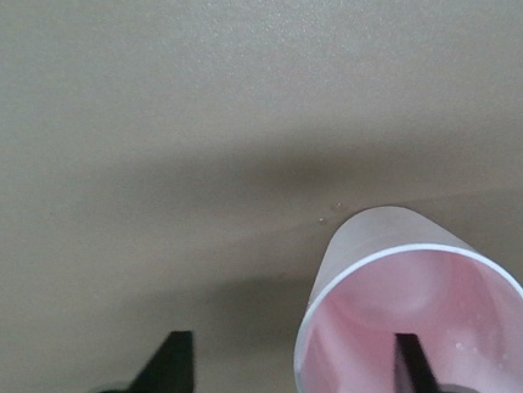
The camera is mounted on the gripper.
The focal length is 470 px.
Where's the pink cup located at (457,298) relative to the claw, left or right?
Right.

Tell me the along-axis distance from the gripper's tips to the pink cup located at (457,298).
Approx. 39 mm.

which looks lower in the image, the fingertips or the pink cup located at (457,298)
The fingertips.

